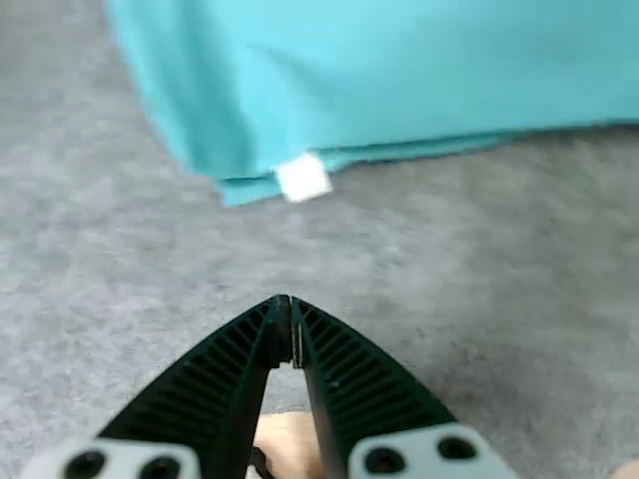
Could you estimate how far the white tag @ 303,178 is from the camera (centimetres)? approximately 15.4 centimeters
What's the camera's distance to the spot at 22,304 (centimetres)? approximately 19.1 centimeters
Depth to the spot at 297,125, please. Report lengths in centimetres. approximately 14.6 centimeters
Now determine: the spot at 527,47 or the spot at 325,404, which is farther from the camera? the spot at 527,47
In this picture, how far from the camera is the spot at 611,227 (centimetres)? approximately 17.5 centimeters
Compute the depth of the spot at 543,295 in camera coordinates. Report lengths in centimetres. approximately 18.6 centimeters
